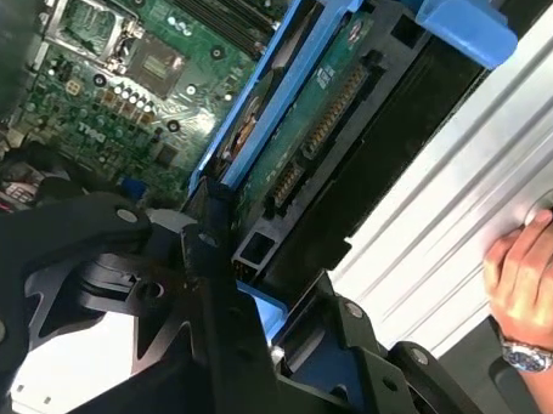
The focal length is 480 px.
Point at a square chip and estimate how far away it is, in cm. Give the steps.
Location: (157, 64)
Endpoints: (135, 52), (176, 80)
Apparent size = √((176 - 135)² + (80 - 52)²) = 50 px
Physical size ≈ 4.1 cm
Distance from the camera = focal length × physical size / apparent size = 480 × 4.1 / 50 = 39.4 cm
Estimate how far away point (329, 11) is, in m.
0.137
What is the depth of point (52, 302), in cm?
10.1
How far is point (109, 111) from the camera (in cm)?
43.4
